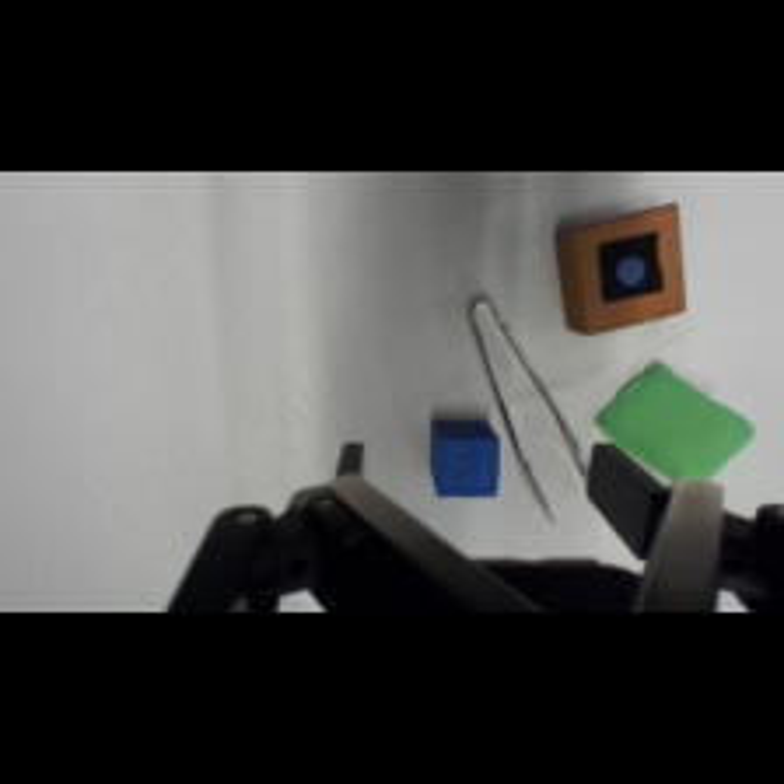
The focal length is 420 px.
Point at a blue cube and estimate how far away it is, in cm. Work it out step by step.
Pixel: (467, 456)
Edges: (432, 458), (498, 458)
Apparent size = 498 - 432 = 66 px
Actual size ≈ 6.0 cm
Depth = focal length * actual size / apparent size = 420 * 6.0 / 66 = 38.2 cm
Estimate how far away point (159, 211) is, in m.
0.376
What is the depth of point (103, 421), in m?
0.421
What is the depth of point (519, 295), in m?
0.397
